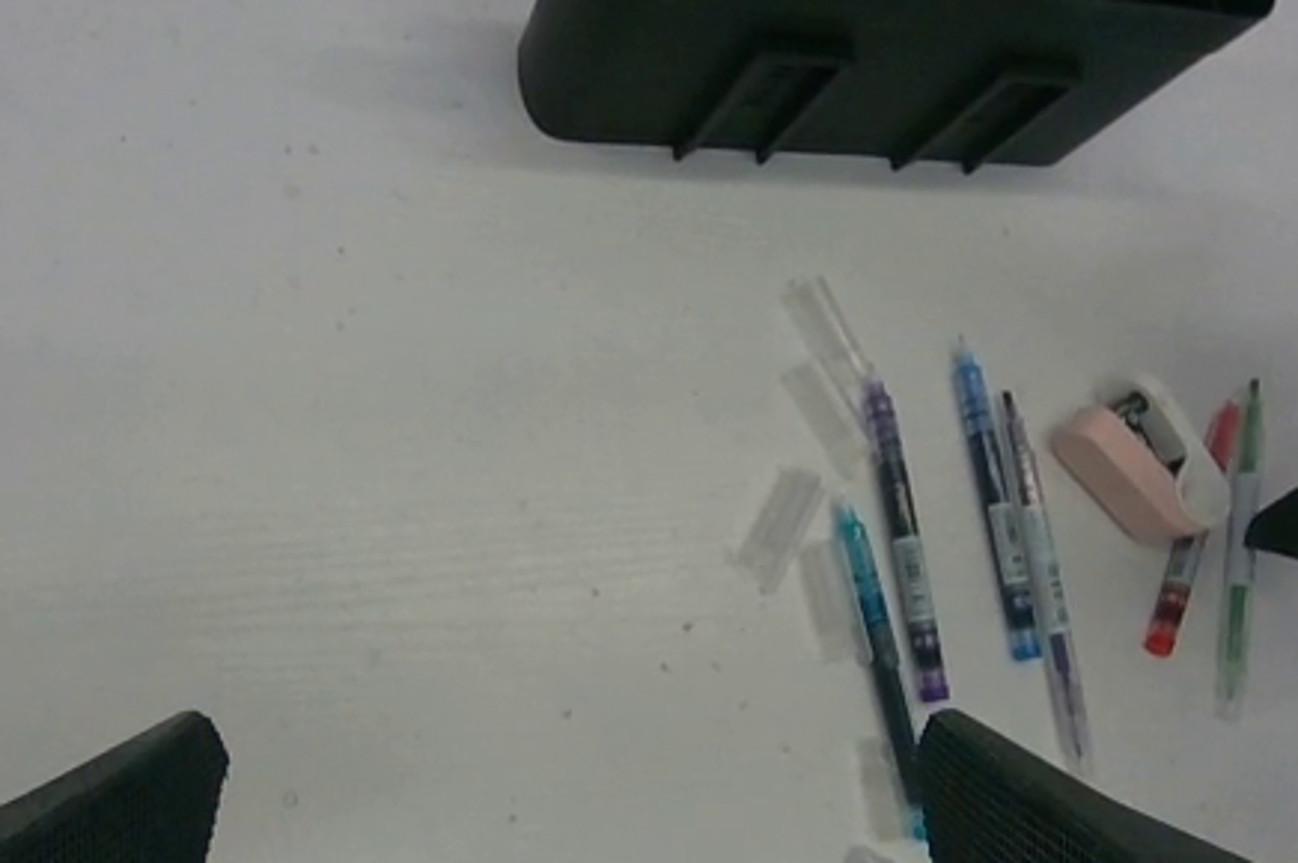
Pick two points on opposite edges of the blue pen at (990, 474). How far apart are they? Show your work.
Physical span ≈ 12.3 cm
Edge pixels: (962, 340), (1030, 660)
Span in pixels = √((1030 - 962)² + (660 - 340)²) = 327 px
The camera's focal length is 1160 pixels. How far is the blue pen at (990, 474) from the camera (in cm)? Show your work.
Depth = focal length × physical span / span in pixels = 1160 × 12.3 / 327 = 43.6 cm
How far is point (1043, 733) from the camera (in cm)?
42.0
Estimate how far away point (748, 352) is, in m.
0.405
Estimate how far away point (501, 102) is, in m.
0.389
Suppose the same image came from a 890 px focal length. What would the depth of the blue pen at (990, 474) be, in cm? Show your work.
Depth = focal length × physical span / span in pixels = 890 × 12.3 / 327 = 33.5 cm
